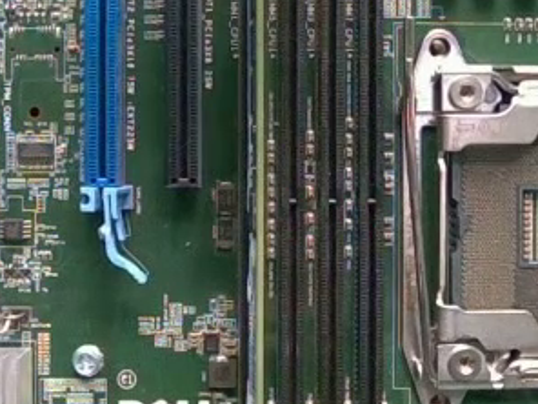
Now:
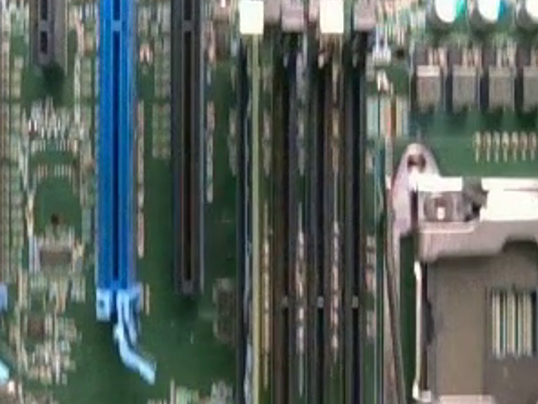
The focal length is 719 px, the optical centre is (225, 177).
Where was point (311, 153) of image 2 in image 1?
[322, 35]
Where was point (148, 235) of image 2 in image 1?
[139, 128]
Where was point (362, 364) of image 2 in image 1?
[379, 273]
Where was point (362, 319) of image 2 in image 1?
[379, 222]
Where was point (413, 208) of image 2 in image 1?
[436, 96]
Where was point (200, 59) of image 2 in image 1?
out of view
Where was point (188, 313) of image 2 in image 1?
[184, 213]
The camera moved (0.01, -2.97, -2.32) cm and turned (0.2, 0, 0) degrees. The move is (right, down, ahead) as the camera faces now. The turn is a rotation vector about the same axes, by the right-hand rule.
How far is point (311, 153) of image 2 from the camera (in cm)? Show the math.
Match in image 1: (322, 35)
Lens distortion: small
Without the rotation = (322, 35) rotated by (-0.2, 0, 0) degrees = (322, 38)
Disparity in y = 38 - 153 = -115 px
Pixels from centre = 38 - 177 = -139 px
Depth = (focal length · move down - pixels from centre · move ahead) / disparity = (719 · (-2.97) - (-139) · (-2.32)) / (-115) = (-2135.43 - 322.48) / (-115) = -2457.91 / (-115) = 21.4 cm
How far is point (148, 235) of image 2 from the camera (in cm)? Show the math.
Match in image 1: (139, 128)
Lens distortion: small
Without the rotation = (139, 128) rotated by (-0.2, 0, 0) degrees = (139, 131)
Disparity in y = 131 - 235 = -104 px
Pixels from centre = 131 - 177 = -46 px
Depth = (focal length · move down - pixels from centre · move ahead) / disparity = (719 · (-2.97) - (-46) · (-2.32)) / (-104) = (-2135.43 - 106.72) / (-104) = -2242.15 / (-104) = 21.6 cm
